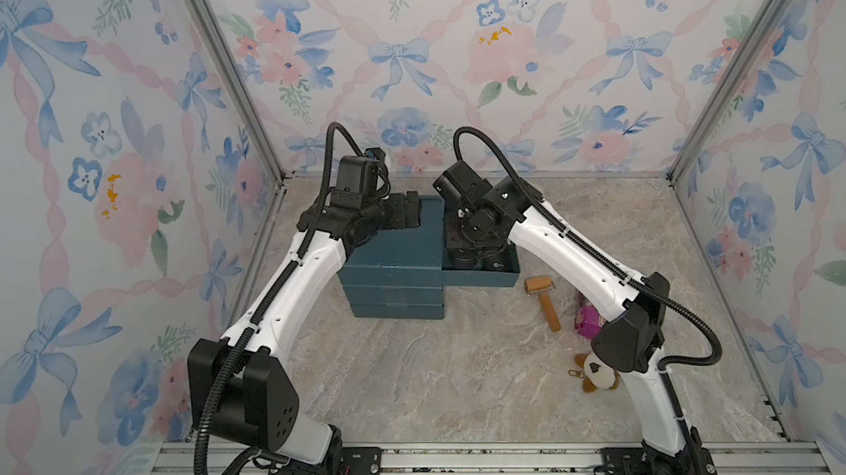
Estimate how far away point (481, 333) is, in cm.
92.9
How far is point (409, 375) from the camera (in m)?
0.869
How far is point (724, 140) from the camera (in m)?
1.064
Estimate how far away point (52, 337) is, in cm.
55.4
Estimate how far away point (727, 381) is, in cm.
86.6
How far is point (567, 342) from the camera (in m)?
0.917
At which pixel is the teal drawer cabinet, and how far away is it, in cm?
(397, 273), 77.4 cm
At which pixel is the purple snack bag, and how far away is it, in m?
(589, 322), 0.882 m
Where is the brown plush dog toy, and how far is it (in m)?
(596, 375), 0.844 m
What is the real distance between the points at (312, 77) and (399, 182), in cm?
36.6
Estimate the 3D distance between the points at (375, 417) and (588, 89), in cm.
91.1
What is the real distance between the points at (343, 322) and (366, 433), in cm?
24.3
